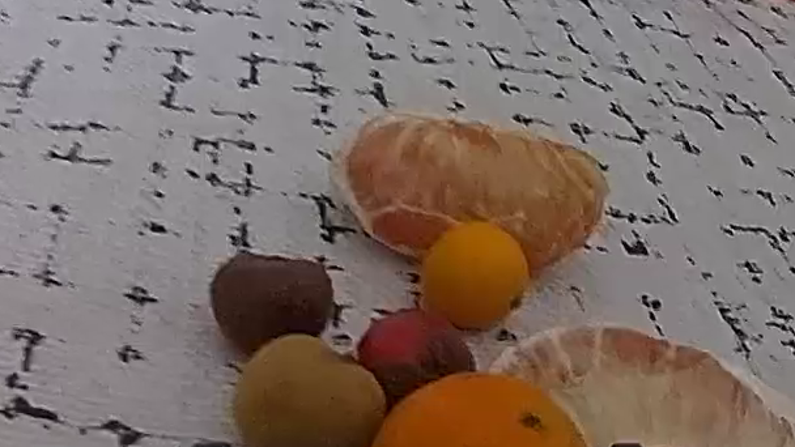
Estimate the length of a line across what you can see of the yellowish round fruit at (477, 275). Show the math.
Real size ≈ 2.4 cm
Opposite edges: (430, 249), (519, 298)
Size in the image = √((519 − 430)² + (298 − 249)²) = 102 px
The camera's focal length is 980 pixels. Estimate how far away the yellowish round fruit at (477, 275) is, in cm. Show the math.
Distance = focal length × real size / size in the image = 980 × 2.4 / 102 = 23.1 cm
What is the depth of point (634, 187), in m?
0.304
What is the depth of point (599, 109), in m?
0.340
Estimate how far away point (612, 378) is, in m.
0.202
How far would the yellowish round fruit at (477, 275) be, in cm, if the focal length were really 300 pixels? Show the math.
Distance = focal length × real size / size in the image = 300 × 2.4 / 102 = 7.1 cm
